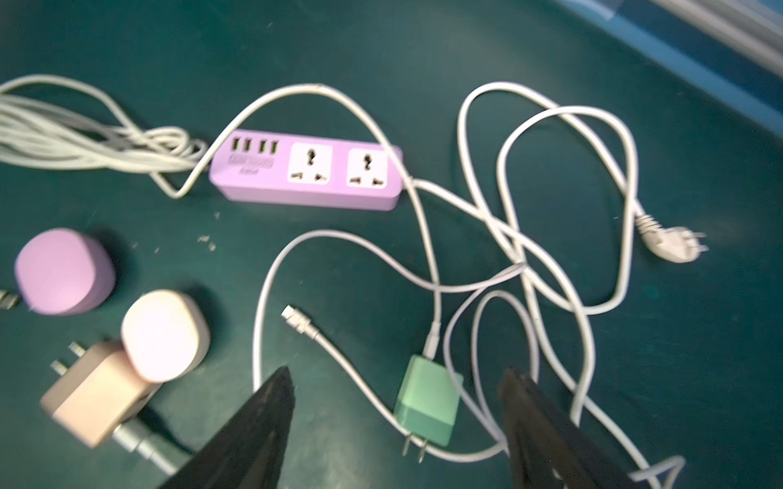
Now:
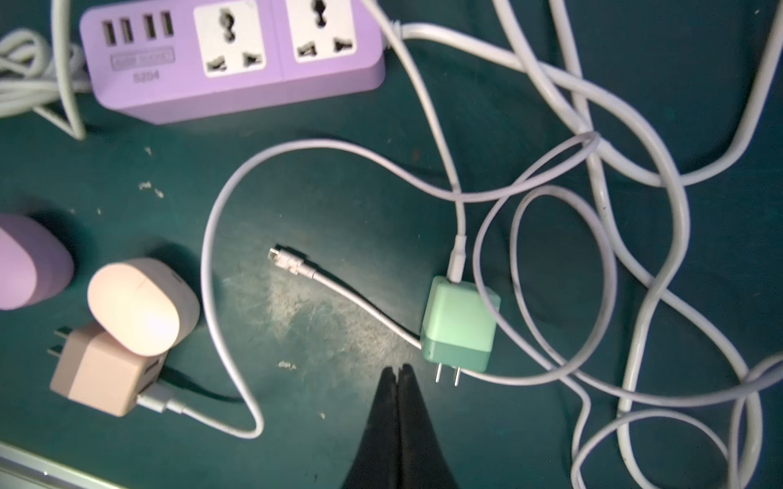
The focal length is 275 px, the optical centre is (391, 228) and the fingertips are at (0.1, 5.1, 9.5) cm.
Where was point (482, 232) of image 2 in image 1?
[453, 320]
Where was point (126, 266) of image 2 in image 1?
[171, 295]
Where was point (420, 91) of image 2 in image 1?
[419, 218]
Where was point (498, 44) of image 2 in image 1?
[468, 202]
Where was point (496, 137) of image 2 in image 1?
[465, 257]
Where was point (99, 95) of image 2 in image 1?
[212, 175]
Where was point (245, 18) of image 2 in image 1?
[323, 156]
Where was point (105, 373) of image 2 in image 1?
[102, 393]
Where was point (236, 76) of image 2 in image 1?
[307, 184]
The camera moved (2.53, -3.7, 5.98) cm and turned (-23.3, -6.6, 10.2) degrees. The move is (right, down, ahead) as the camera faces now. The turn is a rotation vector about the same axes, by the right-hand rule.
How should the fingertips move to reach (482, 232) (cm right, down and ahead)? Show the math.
In image 1: (453, 320)
Lens distortion: small, but non-square pixels can throw off triangulation
Depth by eye ≈ 18.0 cm
Right of the camera = (x - centre x) * depth / focal length = (482 - 391) * 18.0 / 275 = 6.0 cm
Down from the camera = (y - centre y) * depth / focal length = (232 - 228) * 18.0 / 275 = 0.3 cm
From the fingertips = (right, down, depth) - fingertips = (6.0, 0.3, 18.0) - (0.1, 5.1, 9.5) = (5.9, -4.8, 8.5) cm
If I closed now, would that point be between the fingertips? no
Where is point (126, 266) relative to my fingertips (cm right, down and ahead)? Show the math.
In image 1: (171, 295)
Lens distortion: small
With the camera's turn undone = (171, 295) rotated by (23.3, 6.6, -10.2) degrees = (230, 212)
Shift in x = 230 - 126 = 104 px
Pixels from centre = 230 - 391 = -161 px
Depth = (focal length * move right - pixels from centre * move ahead) / shift = (275 * 2.53 - (-161) * 5.98) / 104 = (695.75 - (-962.78)) / 104 = 1658.53 / 104 = 15.9 cm
Right of the camera = (x - centre x) * depth / focal length = (126 - 391) * 15.9 / 275 = -15.3 cm
Down from the camera = (y - centre y) * depth / focal length = (266 - 228) * 15.9 / 275 = 2.2 cm
From the fingertips = (right, down, depth) - fingertips = (-15.3, 2.2, 15.9) - (0.1, 5.1, 9.5) = (-15.4, -2.9, 6.4) cm
If I closed now, would that point be between the fingertips? no
